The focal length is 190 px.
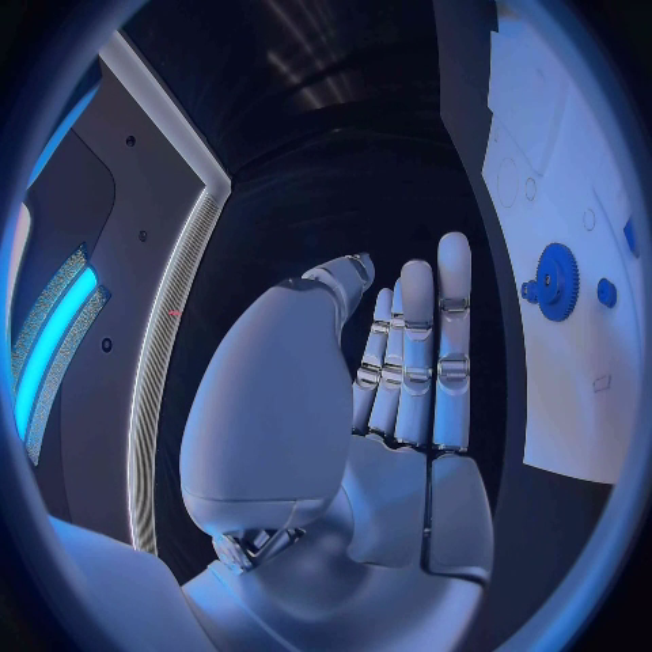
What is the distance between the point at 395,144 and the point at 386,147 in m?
0.060

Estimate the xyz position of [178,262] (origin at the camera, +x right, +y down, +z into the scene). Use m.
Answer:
(-1.165, -0.394, 1.115)

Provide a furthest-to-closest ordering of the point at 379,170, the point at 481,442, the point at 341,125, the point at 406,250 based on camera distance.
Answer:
the point at 341,125 > the point at 379,170 > the point at 406,250 > the point at 481,442

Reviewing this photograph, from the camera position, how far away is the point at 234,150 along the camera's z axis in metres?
1.286

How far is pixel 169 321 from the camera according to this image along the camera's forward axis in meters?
1.036

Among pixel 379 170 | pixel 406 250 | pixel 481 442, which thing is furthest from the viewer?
pixel 379 170

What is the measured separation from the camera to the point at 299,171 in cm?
106.8

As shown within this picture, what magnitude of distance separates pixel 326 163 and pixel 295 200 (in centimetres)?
28.7

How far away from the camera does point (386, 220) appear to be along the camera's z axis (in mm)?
730

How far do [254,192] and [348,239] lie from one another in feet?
3.122

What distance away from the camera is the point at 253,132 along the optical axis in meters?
1.150

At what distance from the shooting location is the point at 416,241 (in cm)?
65.9

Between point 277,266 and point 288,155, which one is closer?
point 277,266

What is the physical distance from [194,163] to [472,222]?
215.8 cm

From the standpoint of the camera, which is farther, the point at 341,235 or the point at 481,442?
the point at 341,235

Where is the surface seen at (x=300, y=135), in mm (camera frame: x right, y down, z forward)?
(-216, -1174, 1115)

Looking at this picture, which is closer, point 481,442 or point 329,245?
point 481,442

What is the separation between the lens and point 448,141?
72.1cm

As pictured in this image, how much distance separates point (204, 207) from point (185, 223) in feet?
0.725

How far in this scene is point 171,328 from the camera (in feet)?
3.431

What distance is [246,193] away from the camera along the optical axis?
1.266m

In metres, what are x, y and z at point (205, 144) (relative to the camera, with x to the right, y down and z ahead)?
(-1.227, -1.449, 1.242)

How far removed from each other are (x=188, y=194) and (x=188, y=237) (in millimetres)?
357
